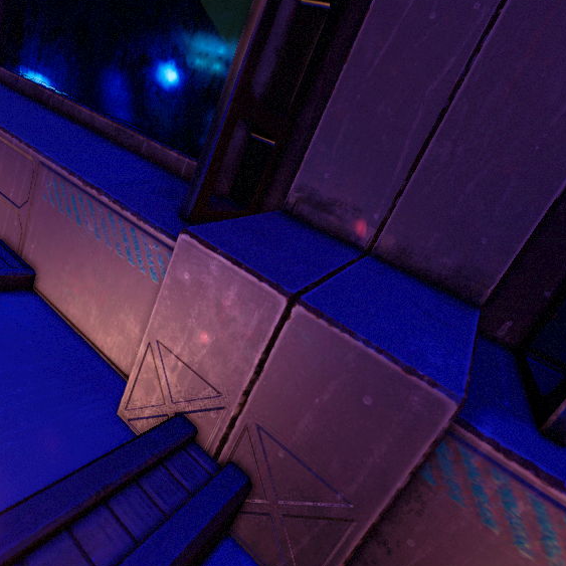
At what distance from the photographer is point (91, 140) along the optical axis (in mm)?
1979

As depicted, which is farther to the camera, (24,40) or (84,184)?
(24,40)

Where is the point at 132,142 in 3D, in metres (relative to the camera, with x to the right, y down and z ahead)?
(-0.95, -0.88, 2.01)

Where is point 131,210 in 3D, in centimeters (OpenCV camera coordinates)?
(-62, -29, 129)

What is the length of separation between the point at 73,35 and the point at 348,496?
3472 millimetres

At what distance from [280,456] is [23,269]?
159 cm

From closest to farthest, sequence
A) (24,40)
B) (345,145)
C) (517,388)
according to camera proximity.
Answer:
(517,388) < (345,145) < (24,40)

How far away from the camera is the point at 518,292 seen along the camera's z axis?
3.86 feet

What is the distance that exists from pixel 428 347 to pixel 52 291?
169 cm

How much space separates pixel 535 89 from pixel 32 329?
2.08 meters

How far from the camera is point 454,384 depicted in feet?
2.33

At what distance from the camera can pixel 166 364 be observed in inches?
41.1

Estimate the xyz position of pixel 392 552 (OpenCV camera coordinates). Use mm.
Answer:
(300, 743, 880)

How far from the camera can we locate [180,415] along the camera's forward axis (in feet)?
3.32

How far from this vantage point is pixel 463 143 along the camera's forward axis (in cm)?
113

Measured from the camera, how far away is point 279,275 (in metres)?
0.90

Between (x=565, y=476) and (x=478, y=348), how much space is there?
0.44 m

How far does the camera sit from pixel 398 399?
73cm

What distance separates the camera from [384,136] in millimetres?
1237

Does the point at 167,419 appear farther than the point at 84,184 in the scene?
No

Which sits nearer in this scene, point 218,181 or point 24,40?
point 218,181

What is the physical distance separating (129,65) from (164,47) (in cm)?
34

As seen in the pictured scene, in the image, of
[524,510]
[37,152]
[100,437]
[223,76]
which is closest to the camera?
[524,510]
